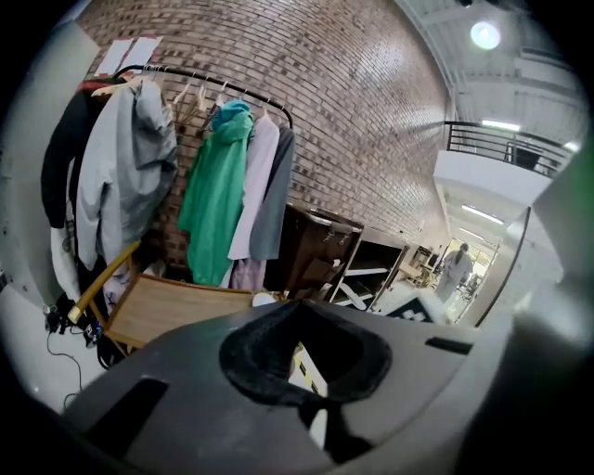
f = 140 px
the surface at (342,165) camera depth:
108.7 cm
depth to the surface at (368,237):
74.8 cm
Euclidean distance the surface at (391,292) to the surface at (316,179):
272.2 cm
